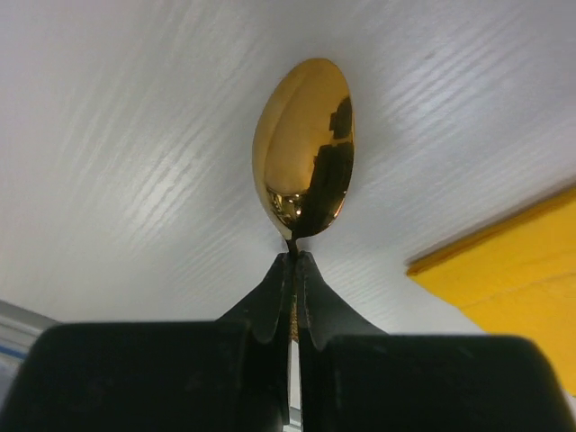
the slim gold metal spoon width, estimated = 3.1 cm
